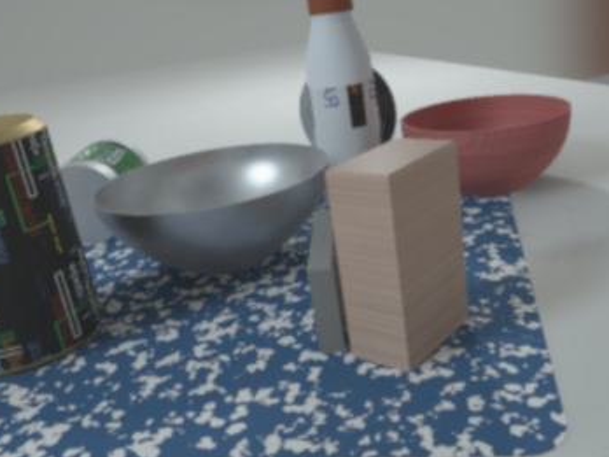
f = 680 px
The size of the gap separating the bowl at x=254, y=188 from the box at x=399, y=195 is 7.2 cm.
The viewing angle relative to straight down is 70 deg.
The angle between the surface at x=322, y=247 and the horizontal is 2 deg.
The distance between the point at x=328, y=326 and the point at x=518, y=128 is 20.1 cm.
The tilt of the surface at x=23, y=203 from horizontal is 90 deg.
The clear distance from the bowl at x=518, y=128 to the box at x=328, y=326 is 11.3 cm.
